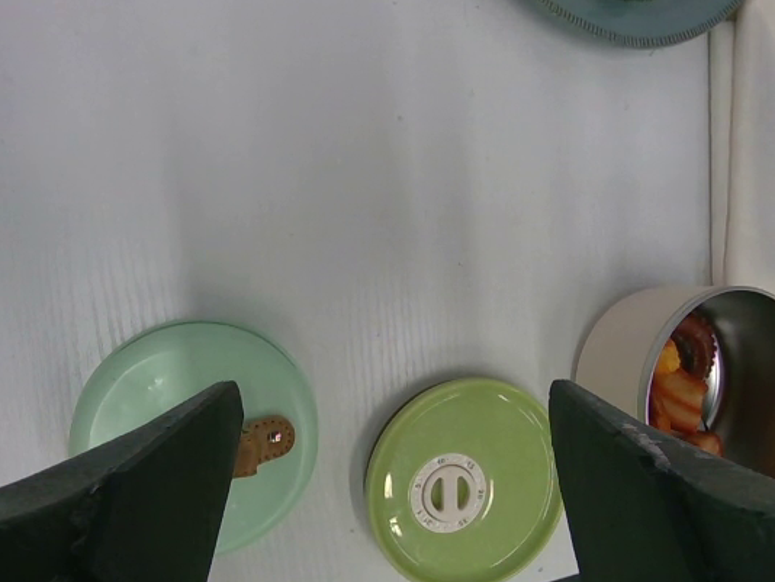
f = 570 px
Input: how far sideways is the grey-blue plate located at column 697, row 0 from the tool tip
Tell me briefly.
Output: Estimate: 0.174 m to the right.
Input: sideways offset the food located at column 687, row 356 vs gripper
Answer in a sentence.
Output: My estimate is 0.172 m to the right.
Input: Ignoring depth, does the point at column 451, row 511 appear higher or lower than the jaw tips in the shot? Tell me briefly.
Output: The point at column 451, row 511 is lower in the shot.
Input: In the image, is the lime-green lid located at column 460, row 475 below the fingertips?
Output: Yes.
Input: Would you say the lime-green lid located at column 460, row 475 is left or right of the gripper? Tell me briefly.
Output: Right!
